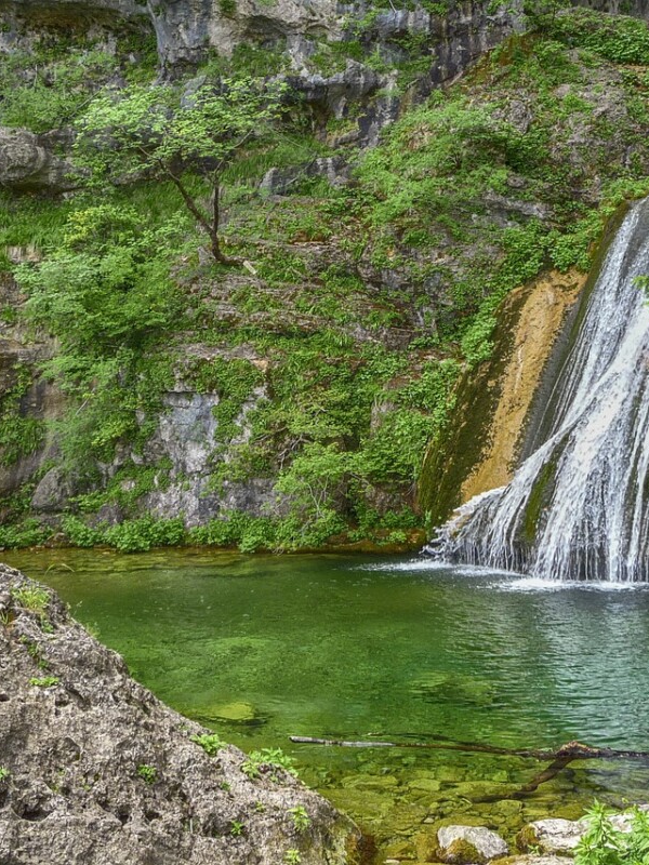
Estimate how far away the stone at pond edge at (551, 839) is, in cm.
405.1
